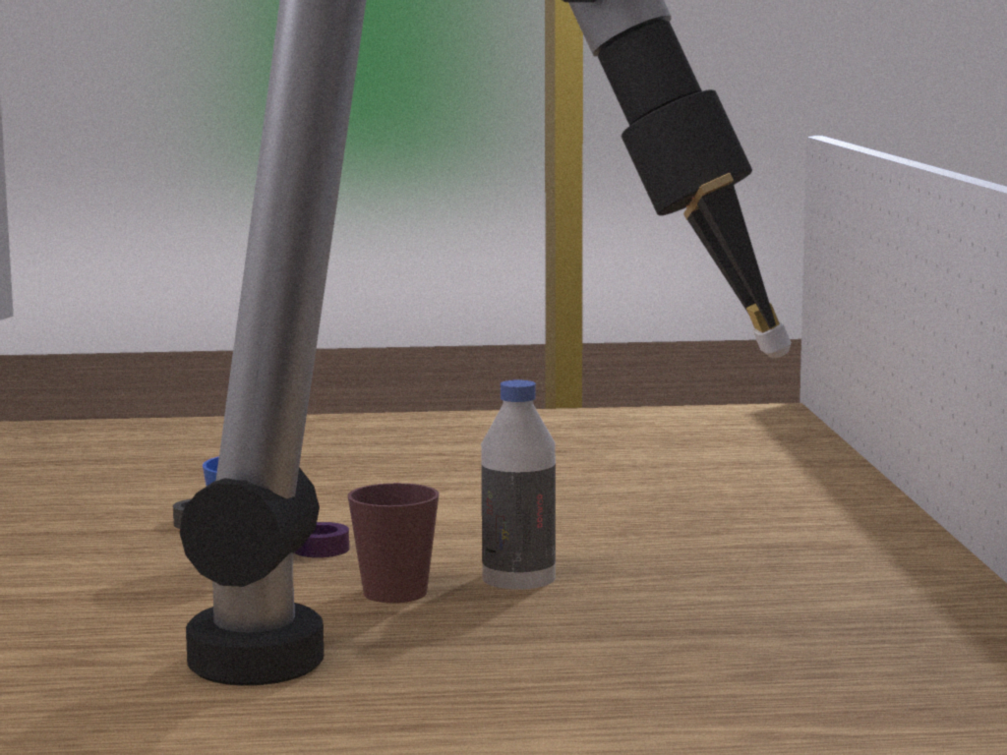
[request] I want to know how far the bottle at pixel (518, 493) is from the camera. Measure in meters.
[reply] 1.56
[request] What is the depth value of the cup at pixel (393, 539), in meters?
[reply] 1.53
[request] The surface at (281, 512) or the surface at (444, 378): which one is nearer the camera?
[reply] surface at (281, 512)
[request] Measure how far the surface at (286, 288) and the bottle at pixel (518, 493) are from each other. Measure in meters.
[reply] 0.34
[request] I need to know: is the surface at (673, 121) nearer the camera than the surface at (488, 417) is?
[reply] Yep.
